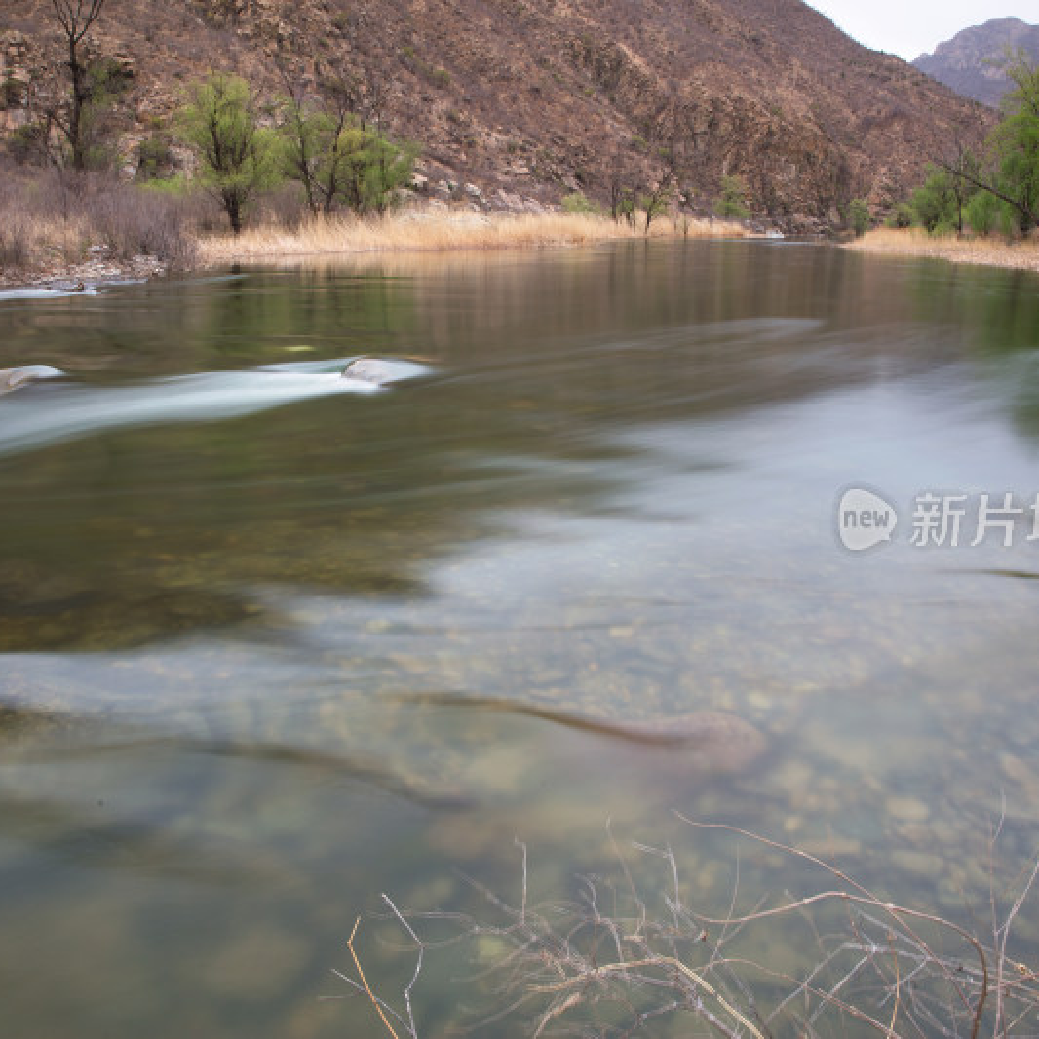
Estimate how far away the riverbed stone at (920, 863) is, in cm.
181.1
